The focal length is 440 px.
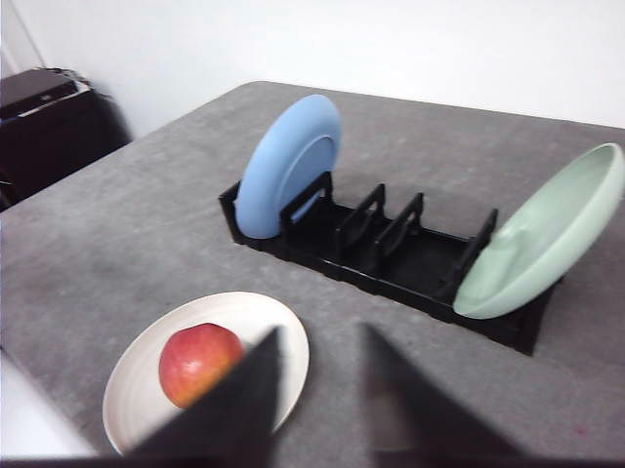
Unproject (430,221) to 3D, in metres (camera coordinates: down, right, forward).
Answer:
(-0.015, 0.147, 0.595)

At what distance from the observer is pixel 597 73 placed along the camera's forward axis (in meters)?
0.67

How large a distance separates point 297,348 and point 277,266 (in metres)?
0.15

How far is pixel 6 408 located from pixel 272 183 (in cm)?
37.0

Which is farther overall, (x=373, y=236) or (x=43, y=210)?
(x=43, y=210)

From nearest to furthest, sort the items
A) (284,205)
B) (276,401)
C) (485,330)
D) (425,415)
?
(425,415) → (276,401) → (485,330) → (284,205)

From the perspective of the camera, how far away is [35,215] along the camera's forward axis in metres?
0.77

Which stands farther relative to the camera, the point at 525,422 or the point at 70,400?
the point at 70,400

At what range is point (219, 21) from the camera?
1091 mm

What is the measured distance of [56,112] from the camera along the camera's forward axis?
154.4cm

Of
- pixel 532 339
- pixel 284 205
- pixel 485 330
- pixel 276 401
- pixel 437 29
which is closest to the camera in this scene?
pixel 276 401

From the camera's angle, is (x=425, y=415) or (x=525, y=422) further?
(x=525, y=422)

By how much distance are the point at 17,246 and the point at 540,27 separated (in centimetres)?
89.0

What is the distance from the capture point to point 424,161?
0.71 metres

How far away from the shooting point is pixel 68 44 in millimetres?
1635

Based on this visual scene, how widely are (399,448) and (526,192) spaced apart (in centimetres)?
60.4

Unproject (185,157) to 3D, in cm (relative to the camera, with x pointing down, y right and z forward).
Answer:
(-14.7, -26.5, 86.3)

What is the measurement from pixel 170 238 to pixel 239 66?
65.4cm

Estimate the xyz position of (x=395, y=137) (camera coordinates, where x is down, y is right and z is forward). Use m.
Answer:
(-0.170, 0.132, 0.789)

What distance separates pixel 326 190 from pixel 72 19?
1414 mm

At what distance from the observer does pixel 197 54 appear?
121.5 centimetres

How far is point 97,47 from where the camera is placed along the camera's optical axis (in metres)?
1.52

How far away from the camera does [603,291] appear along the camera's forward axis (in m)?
0.46
